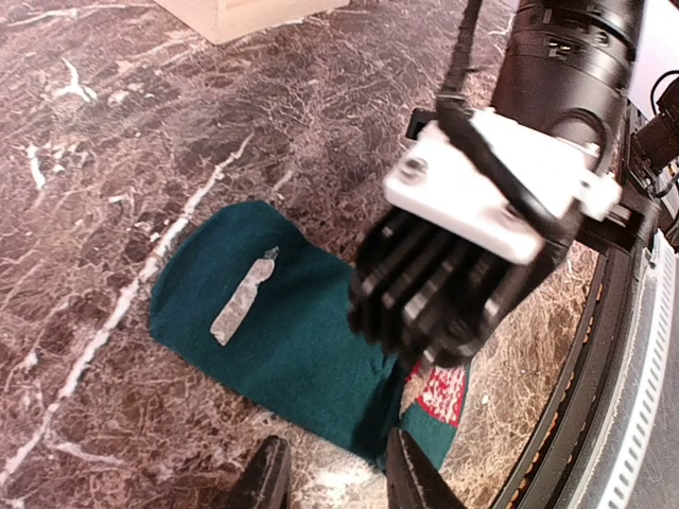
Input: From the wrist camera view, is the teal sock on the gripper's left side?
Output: Yes
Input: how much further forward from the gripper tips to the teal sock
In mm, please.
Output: 63 mm
